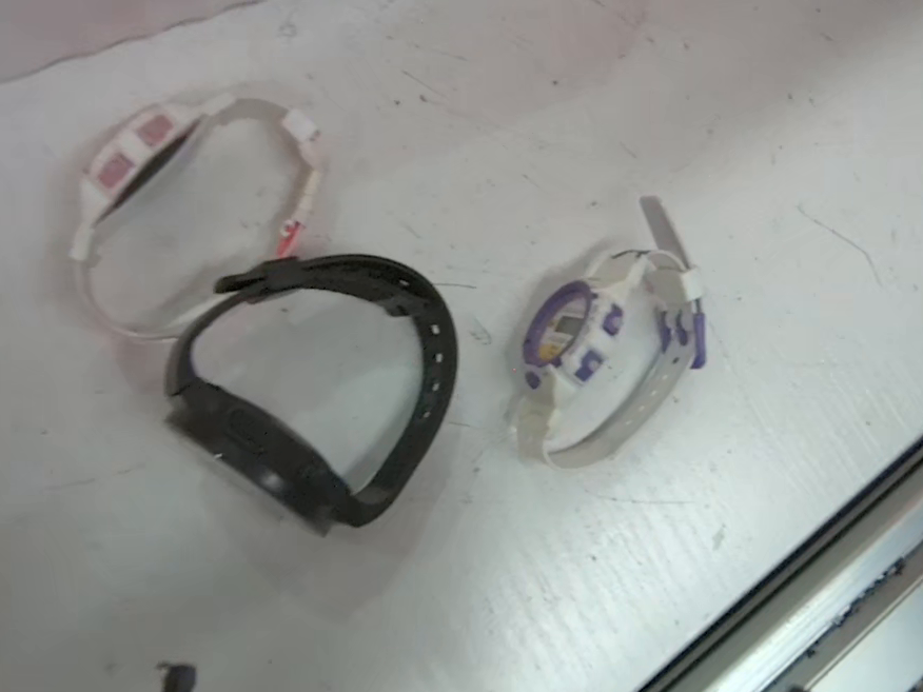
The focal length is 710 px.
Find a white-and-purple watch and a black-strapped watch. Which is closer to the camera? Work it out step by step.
White-and-purple watch: pixel (577, 328), depth ≈ 18.1 cm
Black-strapped watch: pixel (219, 419), depth ≈ 14.5 cm
Depths: 14.5 < 18.1
Closer: black-strapped watch
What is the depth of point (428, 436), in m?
0.178
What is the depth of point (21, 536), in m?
0.173
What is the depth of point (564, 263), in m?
0.211
